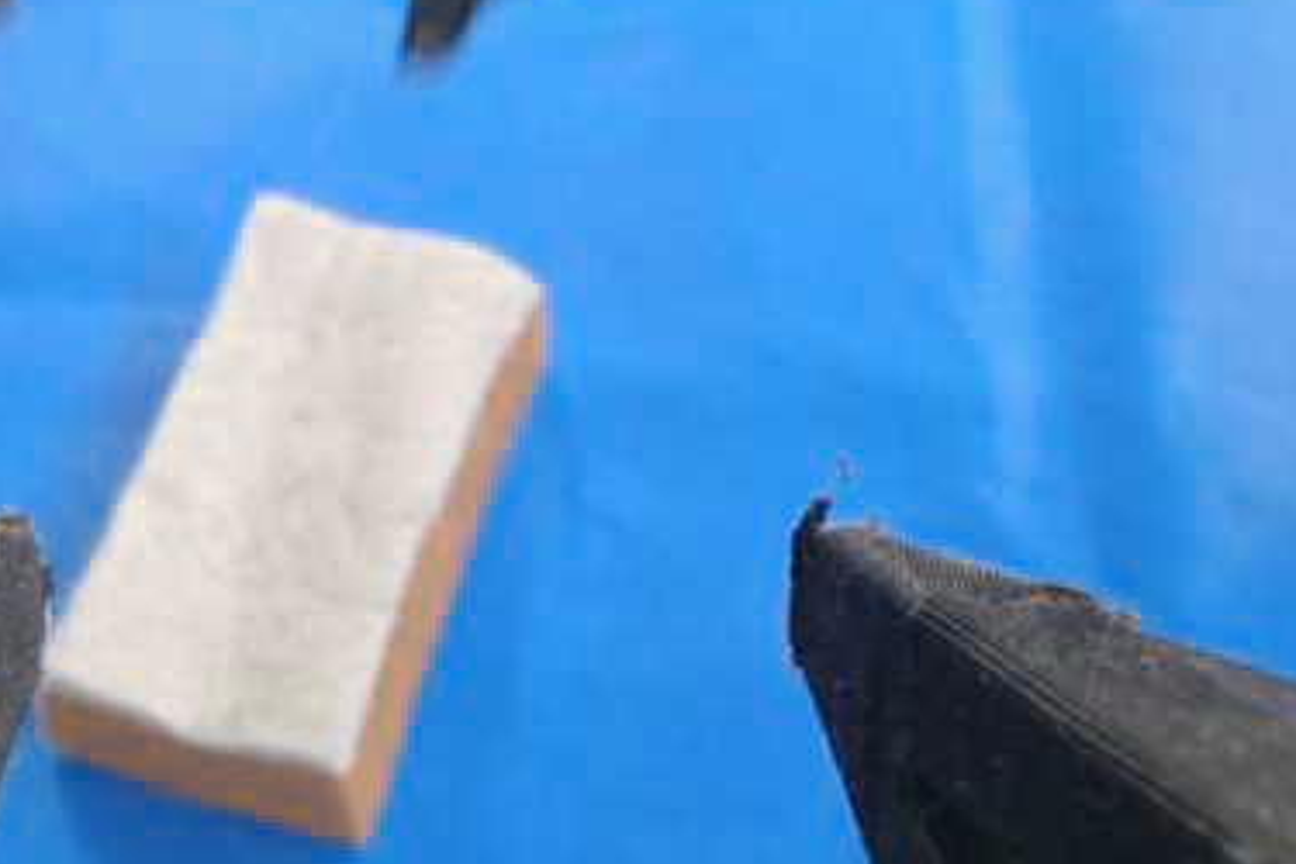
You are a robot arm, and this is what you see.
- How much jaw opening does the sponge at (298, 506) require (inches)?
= 2.4
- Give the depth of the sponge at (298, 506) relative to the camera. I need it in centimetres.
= 36.4
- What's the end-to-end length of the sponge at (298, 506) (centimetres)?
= 10.6
